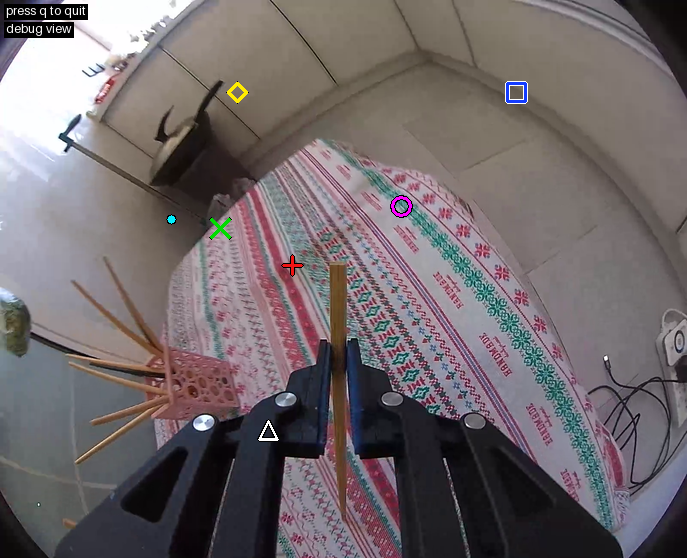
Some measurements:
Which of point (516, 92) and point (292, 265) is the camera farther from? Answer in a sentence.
Point (516, 92) lies farther out.
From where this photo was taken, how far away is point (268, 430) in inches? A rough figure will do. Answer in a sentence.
It's about 3 inches away.
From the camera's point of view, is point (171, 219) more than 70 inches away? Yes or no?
No
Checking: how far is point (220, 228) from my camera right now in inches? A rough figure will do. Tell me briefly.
Depth: 18 inches.
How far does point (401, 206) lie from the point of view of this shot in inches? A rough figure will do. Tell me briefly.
Looks like 11 inches.
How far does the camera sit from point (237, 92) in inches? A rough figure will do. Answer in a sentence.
I'd say 30 inches.
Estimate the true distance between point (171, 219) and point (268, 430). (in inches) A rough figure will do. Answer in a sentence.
I'd say 42 inches.
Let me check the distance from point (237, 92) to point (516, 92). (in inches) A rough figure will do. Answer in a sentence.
I'd say 38 inches.
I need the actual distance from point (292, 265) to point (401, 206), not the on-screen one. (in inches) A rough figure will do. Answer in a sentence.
It's about 6 inches.
